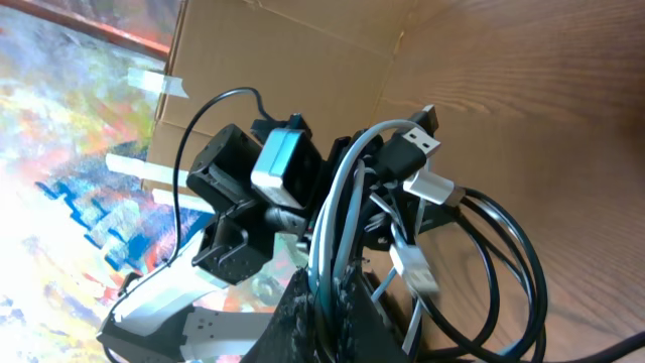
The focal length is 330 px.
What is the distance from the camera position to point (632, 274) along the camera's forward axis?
0.286 metres

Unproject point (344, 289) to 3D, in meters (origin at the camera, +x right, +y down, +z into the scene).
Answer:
(0.006, 0.027, 0.081)

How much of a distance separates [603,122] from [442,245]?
275 mm

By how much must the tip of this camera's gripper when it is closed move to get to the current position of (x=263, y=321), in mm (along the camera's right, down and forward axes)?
(-85, 182, 405)

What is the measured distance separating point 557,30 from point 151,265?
1.148 m

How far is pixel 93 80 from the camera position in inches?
34.65

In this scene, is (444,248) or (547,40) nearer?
(547,40)

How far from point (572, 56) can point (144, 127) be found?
97.0cm

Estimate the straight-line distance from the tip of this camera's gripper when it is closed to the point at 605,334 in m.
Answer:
0.341

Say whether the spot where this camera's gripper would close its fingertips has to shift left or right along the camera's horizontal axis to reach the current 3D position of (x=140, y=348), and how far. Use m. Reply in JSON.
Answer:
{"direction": "left", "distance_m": 0.226}

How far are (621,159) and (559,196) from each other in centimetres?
6.7

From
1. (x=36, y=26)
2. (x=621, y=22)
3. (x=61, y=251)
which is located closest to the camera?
(x=621, y=22)

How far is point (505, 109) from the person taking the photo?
485 mm

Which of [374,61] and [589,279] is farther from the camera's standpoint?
[374,61]

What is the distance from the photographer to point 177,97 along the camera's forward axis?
0.920 meters

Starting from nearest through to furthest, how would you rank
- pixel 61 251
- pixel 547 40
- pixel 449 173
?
pixel 547 40 < pixel 449 173 < pixel 61 251

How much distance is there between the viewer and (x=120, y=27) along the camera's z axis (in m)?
0.859

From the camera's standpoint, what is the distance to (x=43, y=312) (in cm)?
101.1

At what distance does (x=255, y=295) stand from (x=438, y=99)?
86.3 centimetres

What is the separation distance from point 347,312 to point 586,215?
377 mm

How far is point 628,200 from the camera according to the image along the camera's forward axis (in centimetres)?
30.4

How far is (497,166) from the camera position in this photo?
18.53 inches

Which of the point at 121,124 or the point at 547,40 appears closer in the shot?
the point at 547,40

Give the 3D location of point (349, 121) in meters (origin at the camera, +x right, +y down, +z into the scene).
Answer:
(0.092, -0.179, 1.010)

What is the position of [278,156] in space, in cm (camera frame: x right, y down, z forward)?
(-2.6, -1.5, 21.1)

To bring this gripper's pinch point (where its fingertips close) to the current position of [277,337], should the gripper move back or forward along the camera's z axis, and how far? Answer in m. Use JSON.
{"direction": "back", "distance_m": 0.036}

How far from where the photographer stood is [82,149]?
3.016ft
